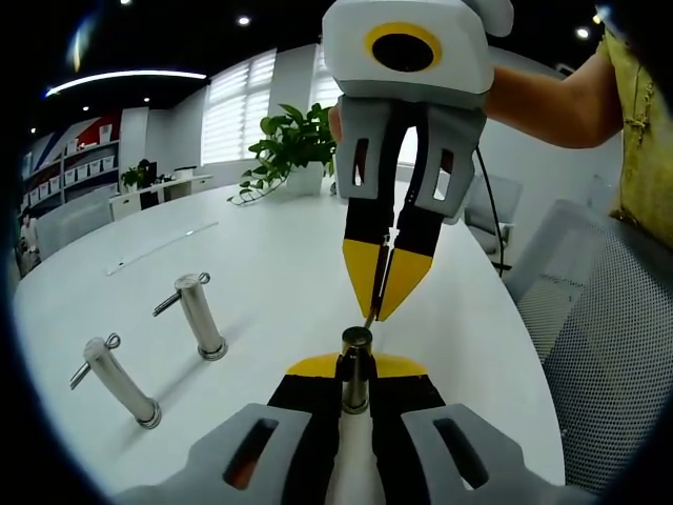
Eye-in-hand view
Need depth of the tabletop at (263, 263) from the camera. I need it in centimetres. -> The tabletop at (263, 263) lies at roughly 28.3 cm from the camera.
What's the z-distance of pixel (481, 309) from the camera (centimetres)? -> Pixel (481, 309) lies at roughly 21.3 cm from the camera.
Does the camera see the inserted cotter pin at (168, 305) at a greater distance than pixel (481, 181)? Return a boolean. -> False
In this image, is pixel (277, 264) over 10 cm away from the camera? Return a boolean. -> True
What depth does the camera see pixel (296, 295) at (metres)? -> Pixel (296, 295) lies at roughly 0.225 m from the camera.
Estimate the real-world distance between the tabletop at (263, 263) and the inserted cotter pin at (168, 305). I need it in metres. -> Taking depth into account, the tabletop at (263, 263) and the inserted cotter pin at (168, 305) are 0.185 m apart.
